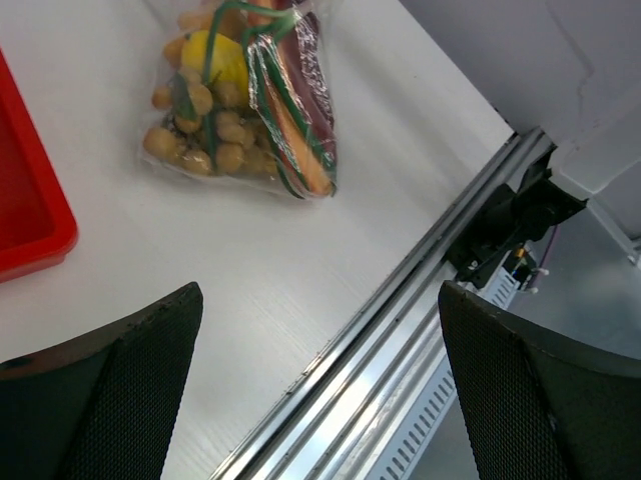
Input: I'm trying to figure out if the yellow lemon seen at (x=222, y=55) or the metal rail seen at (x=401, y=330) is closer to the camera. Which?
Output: The yellow lemon.
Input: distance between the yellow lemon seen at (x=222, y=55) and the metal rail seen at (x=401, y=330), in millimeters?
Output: Around 347 millimeters.
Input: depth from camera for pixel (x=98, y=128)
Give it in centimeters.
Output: Around 38.8 centimeters.
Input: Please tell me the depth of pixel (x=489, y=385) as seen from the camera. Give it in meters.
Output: Around 0.105 meters.
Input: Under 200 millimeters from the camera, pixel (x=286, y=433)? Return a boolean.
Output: False
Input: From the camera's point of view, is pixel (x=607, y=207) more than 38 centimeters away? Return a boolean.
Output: True
